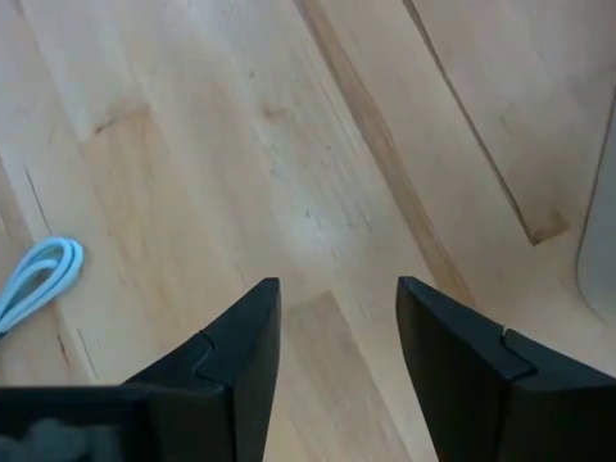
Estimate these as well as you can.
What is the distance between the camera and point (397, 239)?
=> 0.19 meters.
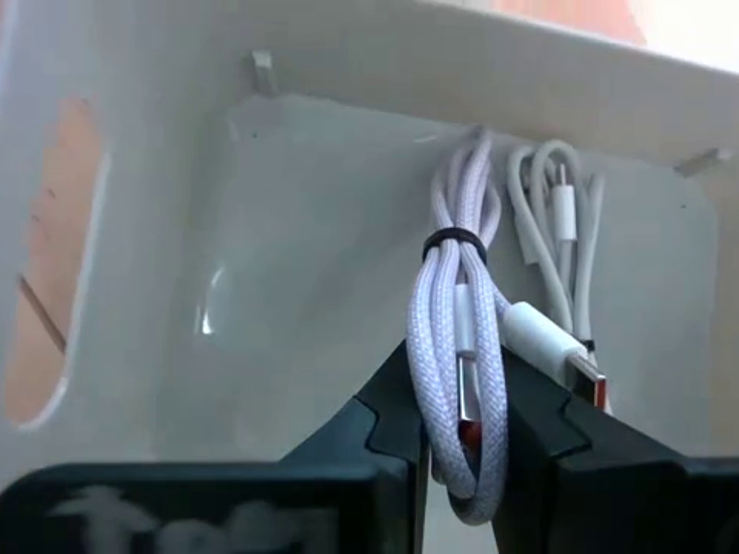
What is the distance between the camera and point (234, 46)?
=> 0.13 meters.
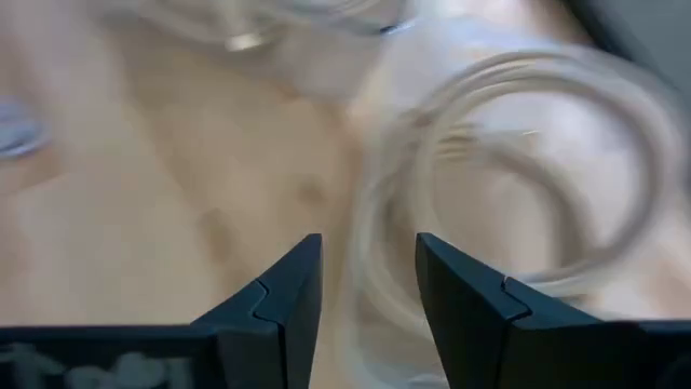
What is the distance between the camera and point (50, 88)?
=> 0.24 meters.
